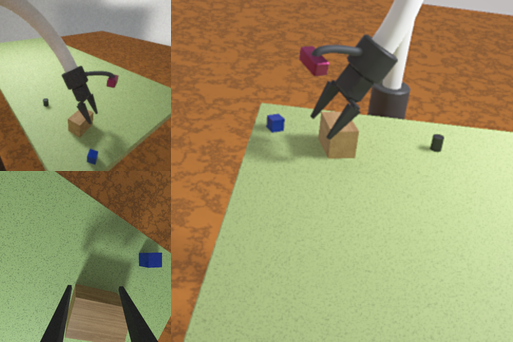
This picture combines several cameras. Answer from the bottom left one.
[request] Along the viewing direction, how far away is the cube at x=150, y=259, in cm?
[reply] 16.4 centimetres.
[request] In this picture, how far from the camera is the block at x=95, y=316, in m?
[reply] 0.125 metres.
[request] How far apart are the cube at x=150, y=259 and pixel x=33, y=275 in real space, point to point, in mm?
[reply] 202 millimetres.
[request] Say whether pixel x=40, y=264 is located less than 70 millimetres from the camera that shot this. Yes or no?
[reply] No.
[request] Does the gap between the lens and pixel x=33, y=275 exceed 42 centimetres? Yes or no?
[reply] No.
